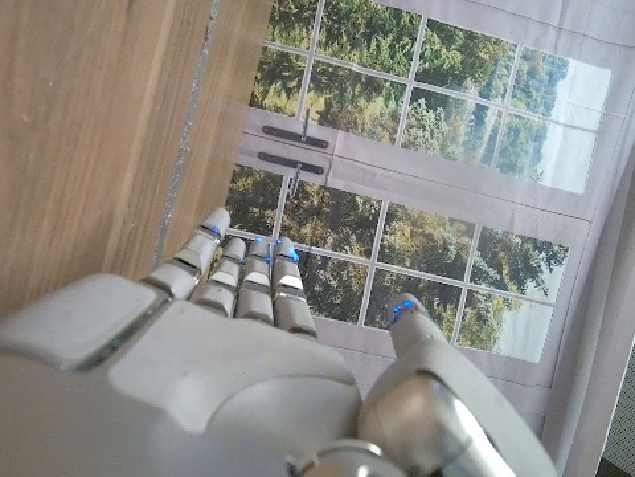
The surface at (566, 117) is it farther from camera than the surface at (73, 278)?
Yes
i need the depth for the surface at (347, 84)
Roughly is fine.
Roughly 0.57 meters
How far is the surface at (402, 166) from the surface at (73, 278)? Roughly is fine.
Roughly 0.54 meters
distance from camera to the surface at (402, 166)? Roughly is fine.
Roughly 0.59 meters
